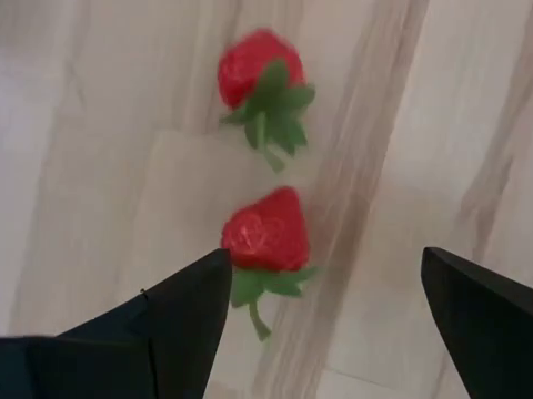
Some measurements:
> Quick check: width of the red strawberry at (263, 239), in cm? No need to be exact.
3cm
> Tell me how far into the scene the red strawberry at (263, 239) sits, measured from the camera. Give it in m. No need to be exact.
0.12m
